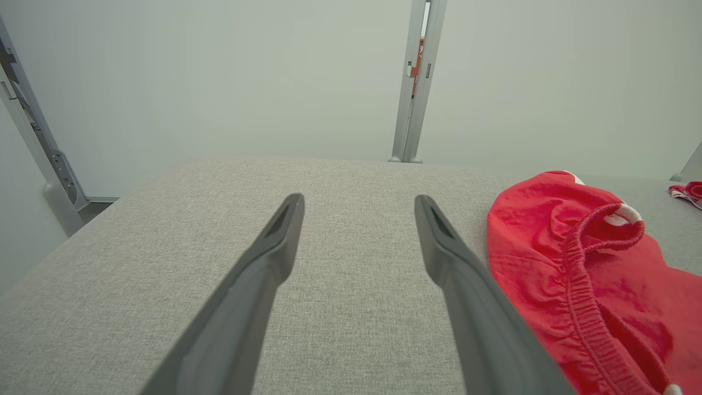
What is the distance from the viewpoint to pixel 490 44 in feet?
2.124

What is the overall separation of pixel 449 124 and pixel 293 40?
0.465m

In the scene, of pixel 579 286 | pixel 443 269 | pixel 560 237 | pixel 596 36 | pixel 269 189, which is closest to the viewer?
pixel 443 269

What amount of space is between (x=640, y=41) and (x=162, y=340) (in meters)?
1.107

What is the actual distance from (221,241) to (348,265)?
133mm

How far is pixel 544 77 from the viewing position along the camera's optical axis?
68.8 centimetres

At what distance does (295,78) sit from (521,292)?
2.151 feet

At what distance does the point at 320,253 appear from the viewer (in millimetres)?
261

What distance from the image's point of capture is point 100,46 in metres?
0.618

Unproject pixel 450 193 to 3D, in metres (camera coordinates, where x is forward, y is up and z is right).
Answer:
(0.371, -0.006, 0.138)

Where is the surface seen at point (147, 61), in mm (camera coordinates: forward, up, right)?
(643, 317, -505)

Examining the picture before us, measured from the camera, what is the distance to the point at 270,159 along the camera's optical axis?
17.70 inches

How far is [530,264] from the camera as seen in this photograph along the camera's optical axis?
0.707 ft

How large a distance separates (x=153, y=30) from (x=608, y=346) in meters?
0.906

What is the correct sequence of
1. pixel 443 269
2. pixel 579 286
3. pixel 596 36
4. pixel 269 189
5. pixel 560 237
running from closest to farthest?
pixel 443 269 → pixel 579 286 → pixel 560 237 → pixel 269 189 → pixel 596 36

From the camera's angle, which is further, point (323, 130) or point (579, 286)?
point (323, 130)

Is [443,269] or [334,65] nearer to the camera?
[443,269]

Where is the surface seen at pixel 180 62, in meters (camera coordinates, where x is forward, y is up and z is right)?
(0.649, 0.314, -0.422)

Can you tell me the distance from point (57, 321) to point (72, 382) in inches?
2.46

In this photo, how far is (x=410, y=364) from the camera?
18.2cm

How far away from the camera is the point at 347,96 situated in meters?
0.706

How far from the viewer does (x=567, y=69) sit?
678 millimetres

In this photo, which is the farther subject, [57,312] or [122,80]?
[122,80]
